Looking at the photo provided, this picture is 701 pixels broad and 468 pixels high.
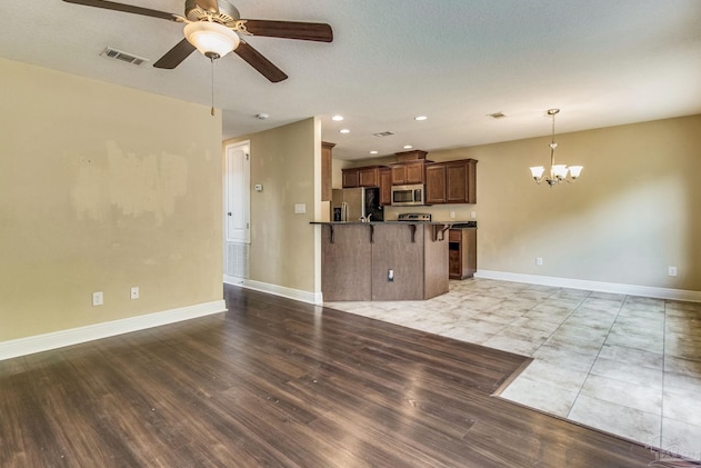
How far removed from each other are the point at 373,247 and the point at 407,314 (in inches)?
43.6

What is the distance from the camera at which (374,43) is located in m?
2.62

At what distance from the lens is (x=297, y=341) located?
3.21 meters

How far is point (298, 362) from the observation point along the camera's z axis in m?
2.74

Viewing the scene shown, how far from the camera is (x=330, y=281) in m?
4.80

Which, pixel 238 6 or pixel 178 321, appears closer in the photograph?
pixel 238 6

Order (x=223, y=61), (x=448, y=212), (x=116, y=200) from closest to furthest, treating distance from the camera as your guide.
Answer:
(x=223, y=61)
(x=116, y=200)
(x=448, y=212)

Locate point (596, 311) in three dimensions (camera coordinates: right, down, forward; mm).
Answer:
(3029, 960, 4199)

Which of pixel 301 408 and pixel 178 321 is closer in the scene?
pixel 301 408

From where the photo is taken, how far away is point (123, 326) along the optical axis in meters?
3.50

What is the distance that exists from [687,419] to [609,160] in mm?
4437

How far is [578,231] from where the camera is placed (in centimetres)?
554

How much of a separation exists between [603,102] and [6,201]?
6173 millimetres

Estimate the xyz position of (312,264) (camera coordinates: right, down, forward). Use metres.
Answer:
(-0.51, 0.41, 4.67)

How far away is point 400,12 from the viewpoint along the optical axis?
2.23 metres

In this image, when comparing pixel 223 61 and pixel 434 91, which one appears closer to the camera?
pixel 223 61

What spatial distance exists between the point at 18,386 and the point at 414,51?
12.5 feet

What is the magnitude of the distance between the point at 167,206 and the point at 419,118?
11.0 ft

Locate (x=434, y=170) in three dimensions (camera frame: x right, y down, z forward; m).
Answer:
(1.71, -1.28, 6.93)

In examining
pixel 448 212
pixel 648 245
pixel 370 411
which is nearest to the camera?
pixel 370 411

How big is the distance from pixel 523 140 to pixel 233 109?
16.0 feet

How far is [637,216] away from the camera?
5.03 meters

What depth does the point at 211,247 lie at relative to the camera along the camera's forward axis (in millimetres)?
4212
